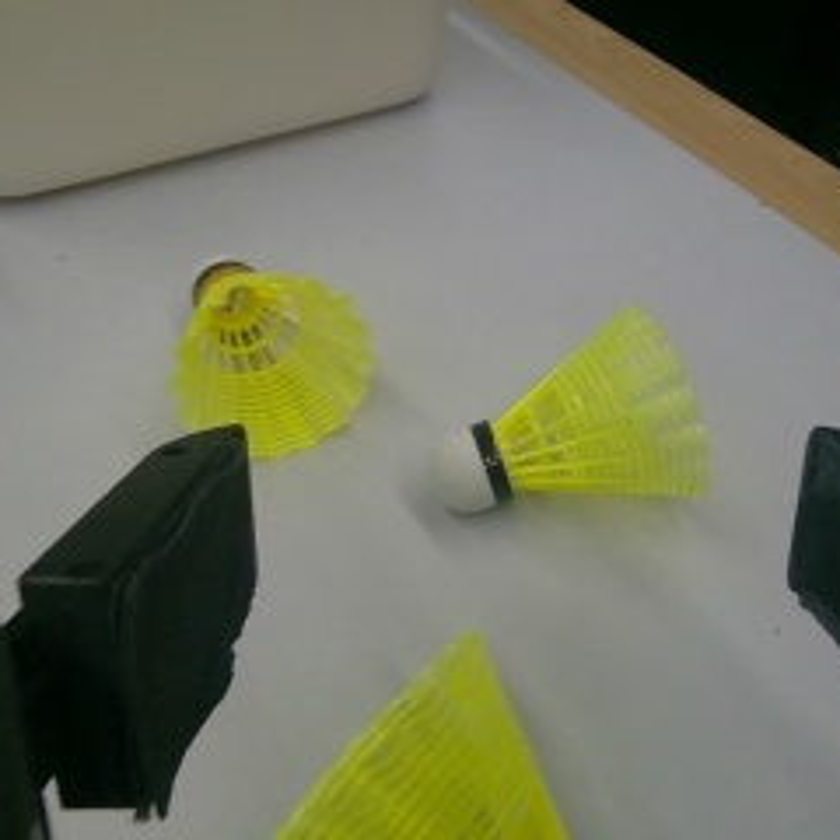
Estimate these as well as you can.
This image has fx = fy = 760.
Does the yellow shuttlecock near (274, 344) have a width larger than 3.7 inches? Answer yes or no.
no
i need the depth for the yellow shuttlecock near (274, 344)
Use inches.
Somewhere near 10.2 inches.
